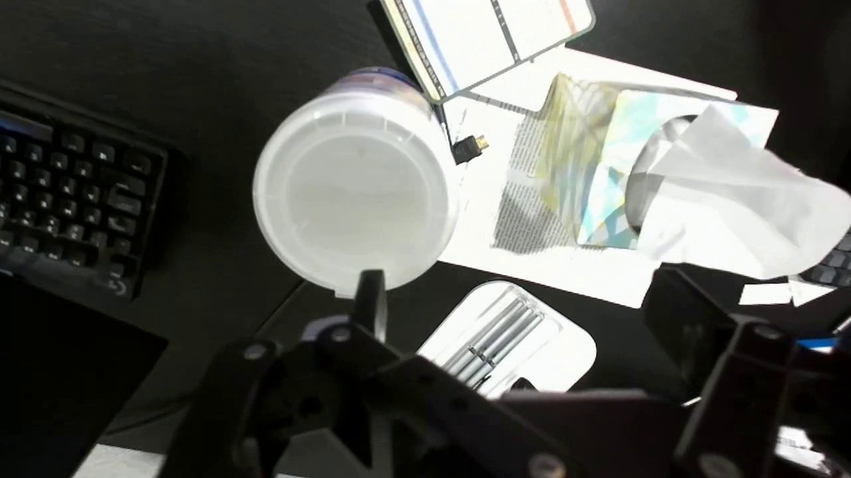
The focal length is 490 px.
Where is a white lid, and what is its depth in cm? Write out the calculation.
Location: (356, 194)
Edge pixels: (255, 211), (452, 172)
Size in the image = sqrt((452 - 255)^2 + (211 - 172)^2) = 201 px
True size ≈ 10.1 cm
Depth = focal length * true size / size in the image = 490 * 10.1 / 201 = 24.6 cm
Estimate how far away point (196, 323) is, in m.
0.507
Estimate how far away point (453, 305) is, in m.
0.526
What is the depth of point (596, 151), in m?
0.338
